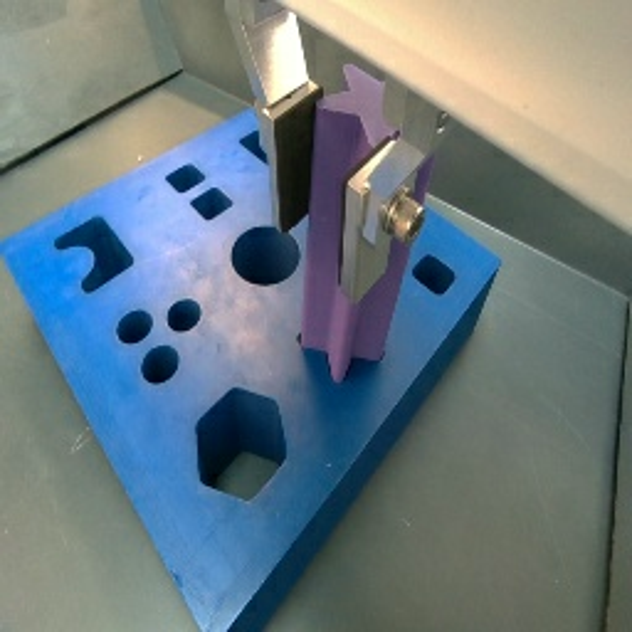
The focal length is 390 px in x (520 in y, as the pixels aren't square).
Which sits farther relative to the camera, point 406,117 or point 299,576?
point 299,576

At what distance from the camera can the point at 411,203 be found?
4.30 inches

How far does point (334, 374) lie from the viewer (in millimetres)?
198

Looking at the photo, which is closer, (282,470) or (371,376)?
(282,470)

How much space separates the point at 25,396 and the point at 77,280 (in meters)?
0.071

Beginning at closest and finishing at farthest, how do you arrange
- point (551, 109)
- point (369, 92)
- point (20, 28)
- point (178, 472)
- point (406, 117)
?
1. point (551, 109)
2. point (406, 117)
3. point (369, 92)
4. point (178, 472)
5. point (20, 28)

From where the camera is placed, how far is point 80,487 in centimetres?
21.5

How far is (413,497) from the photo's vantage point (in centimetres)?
22.2

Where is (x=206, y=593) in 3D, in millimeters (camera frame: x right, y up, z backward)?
(-39, -80, -147)

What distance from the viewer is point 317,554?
0.203 m

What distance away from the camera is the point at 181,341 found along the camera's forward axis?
208mm

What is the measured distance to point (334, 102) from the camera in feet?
0.439

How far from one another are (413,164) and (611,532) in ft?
0.718

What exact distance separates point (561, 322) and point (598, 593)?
14.9cm

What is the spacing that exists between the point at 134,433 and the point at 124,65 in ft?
1.249

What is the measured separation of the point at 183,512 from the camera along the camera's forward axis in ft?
0.532

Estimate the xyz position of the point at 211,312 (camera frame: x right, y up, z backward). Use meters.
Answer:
(-0.056, 0.001, -0.220)

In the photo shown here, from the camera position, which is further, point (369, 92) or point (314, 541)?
point (314, 541)

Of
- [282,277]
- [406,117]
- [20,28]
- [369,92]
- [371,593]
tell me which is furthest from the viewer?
[20,28]

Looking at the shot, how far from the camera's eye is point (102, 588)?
0.626ft

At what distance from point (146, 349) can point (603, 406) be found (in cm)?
29.3

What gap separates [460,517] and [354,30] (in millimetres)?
202

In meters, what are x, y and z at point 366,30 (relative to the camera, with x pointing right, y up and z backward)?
(0.013, 0.046, -0.083)
